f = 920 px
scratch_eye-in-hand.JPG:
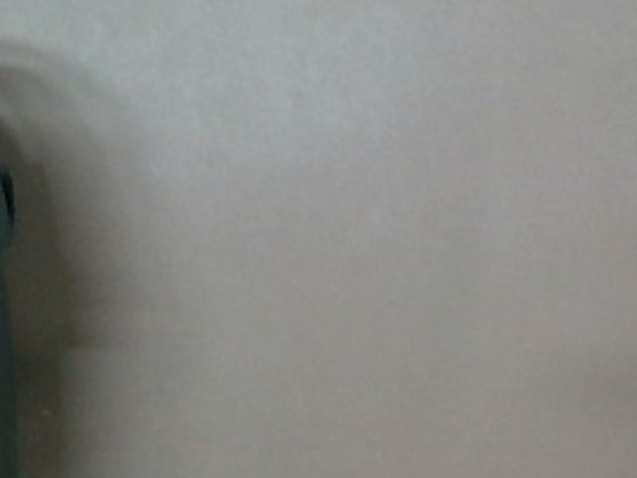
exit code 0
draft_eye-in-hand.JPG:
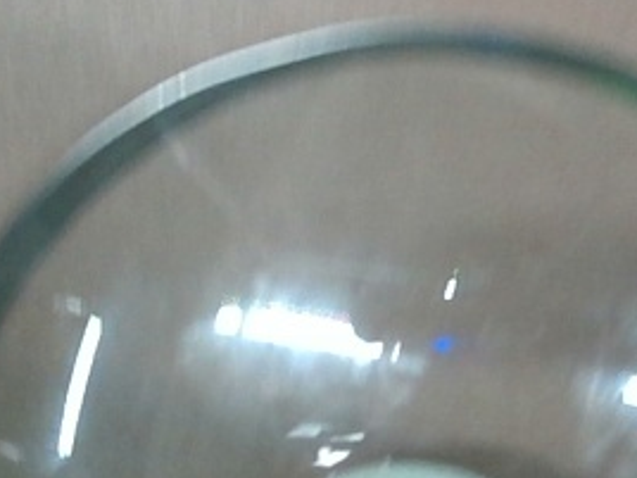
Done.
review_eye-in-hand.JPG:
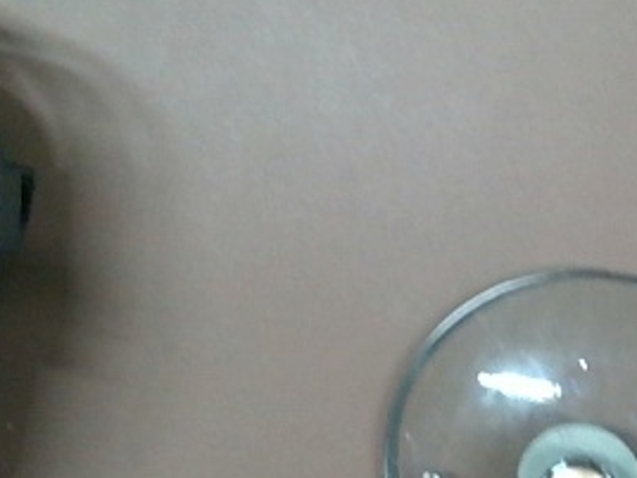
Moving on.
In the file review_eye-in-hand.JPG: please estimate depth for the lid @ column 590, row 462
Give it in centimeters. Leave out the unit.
48.1

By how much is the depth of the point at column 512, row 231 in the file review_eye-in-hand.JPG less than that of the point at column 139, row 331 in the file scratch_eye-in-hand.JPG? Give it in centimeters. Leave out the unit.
11.0

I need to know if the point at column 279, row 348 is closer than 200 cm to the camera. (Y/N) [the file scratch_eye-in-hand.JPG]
Y

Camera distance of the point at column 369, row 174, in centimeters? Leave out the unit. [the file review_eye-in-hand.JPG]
56.0

